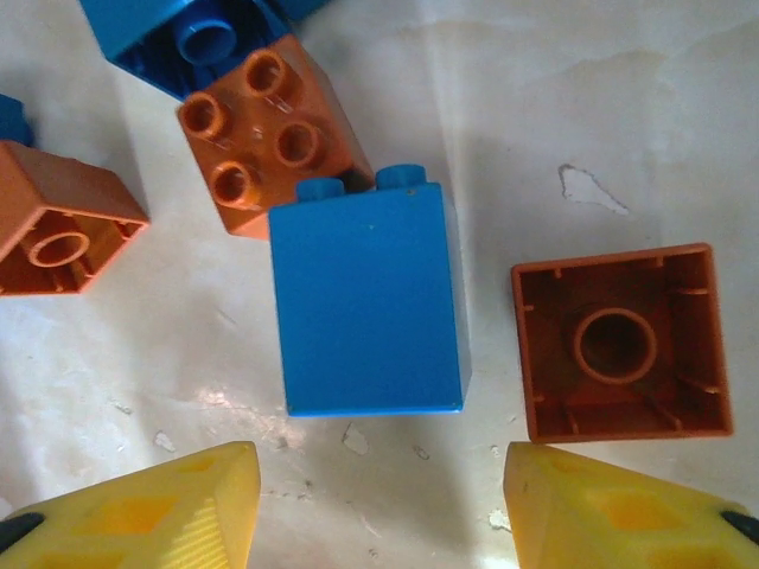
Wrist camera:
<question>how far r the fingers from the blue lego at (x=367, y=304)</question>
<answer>It measures 3.6 cm.</answer>
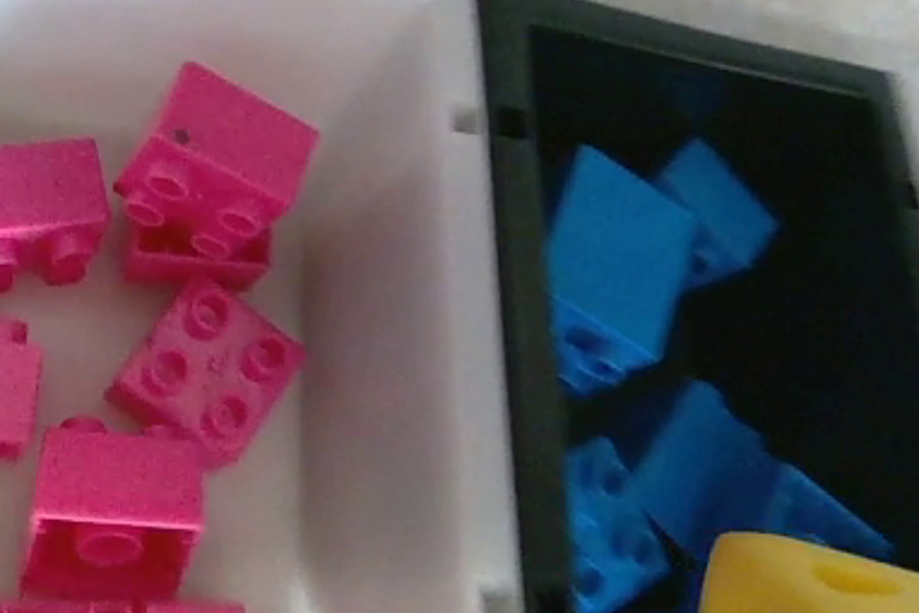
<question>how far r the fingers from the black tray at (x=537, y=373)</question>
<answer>It measures 8.5 cm.</answer>
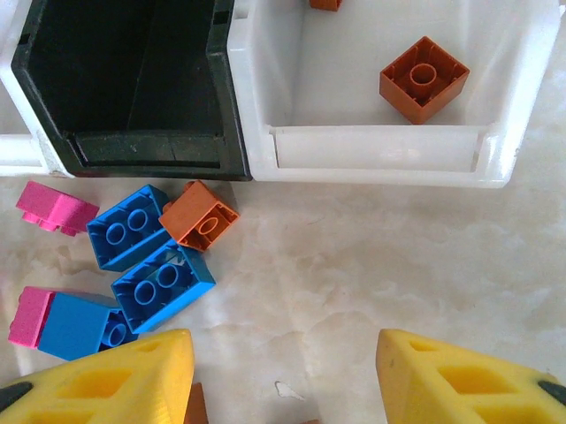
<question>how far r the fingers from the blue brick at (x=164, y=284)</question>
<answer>It measures 11.7 cm.</answer>
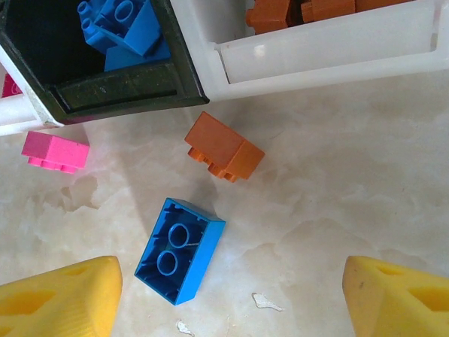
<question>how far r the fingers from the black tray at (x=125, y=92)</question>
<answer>It measures 13.2 cm.</answer>
